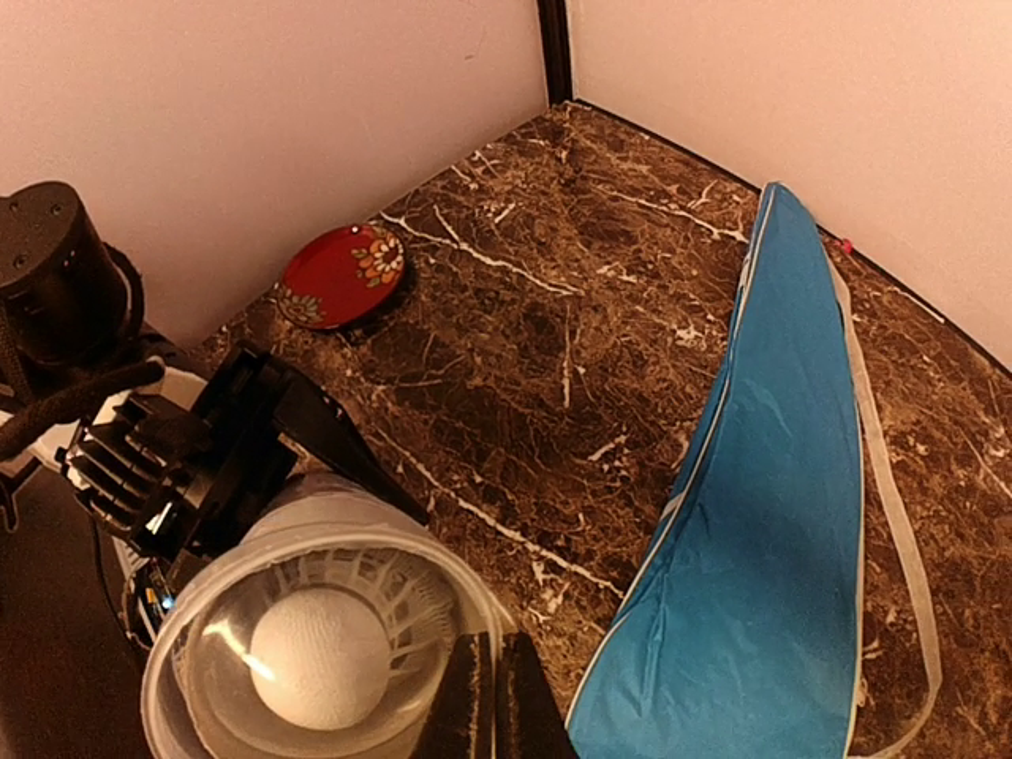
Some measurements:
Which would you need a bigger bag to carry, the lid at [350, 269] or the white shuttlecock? the lid
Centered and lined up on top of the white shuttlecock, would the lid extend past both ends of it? yes
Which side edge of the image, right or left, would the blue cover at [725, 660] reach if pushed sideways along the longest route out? left
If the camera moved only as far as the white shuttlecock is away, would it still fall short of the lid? yes
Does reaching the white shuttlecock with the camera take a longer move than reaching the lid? no
